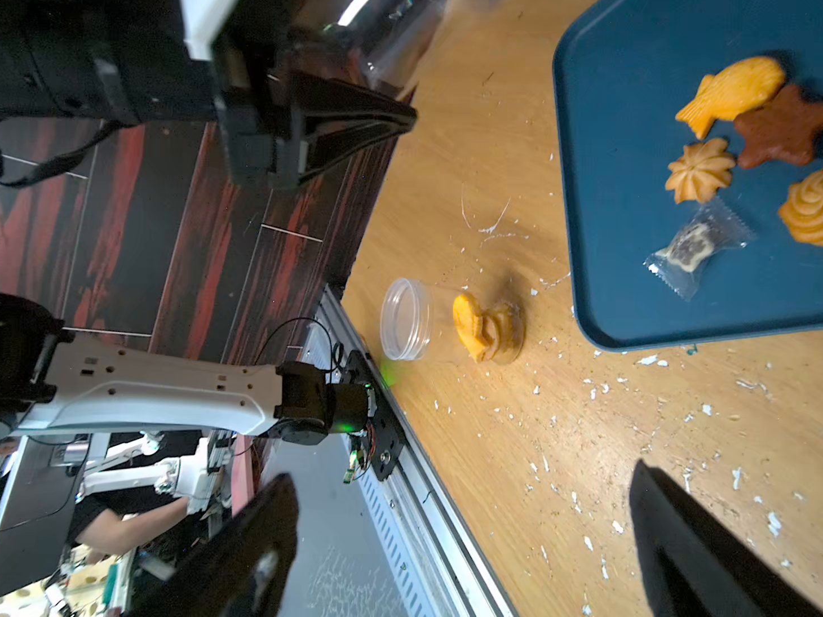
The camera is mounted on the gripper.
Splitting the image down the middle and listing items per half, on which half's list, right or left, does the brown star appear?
right
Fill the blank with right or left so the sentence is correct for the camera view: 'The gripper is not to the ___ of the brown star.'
right
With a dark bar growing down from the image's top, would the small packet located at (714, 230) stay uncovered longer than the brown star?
yes
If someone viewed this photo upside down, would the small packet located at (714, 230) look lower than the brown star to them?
no
